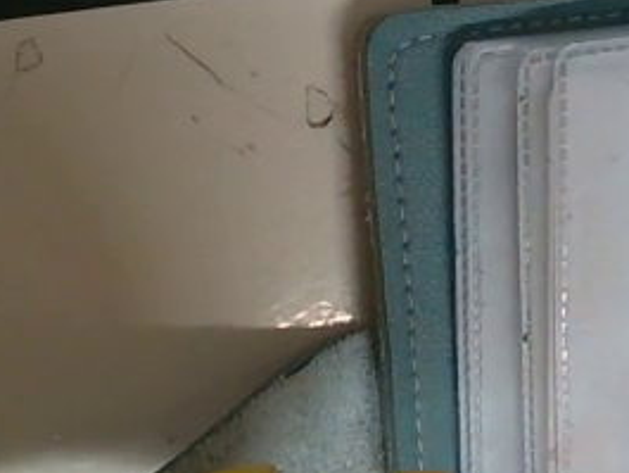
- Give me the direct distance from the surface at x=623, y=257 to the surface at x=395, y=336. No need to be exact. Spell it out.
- Thirty-three millimetres
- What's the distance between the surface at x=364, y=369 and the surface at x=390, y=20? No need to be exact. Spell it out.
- Forty-six millimetres
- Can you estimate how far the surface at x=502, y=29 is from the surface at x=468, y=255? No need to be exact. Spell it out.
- Twenty-nine millimetres
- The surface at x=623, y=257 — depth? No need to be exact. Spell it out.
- One hundred twenty-six millimetres
